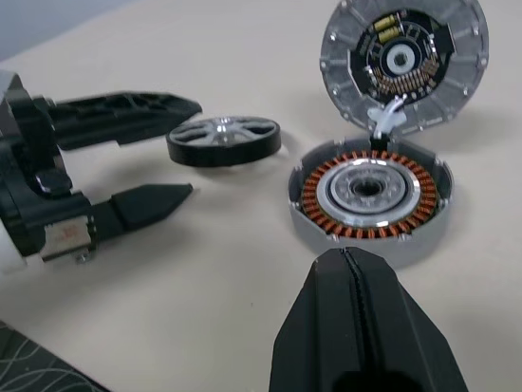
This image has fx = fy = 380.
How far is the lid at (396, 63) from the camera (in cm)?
20.9
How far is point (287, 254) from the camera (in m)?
0.216
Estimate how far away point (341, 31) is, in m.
0.209
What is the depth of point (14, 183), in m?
0.166
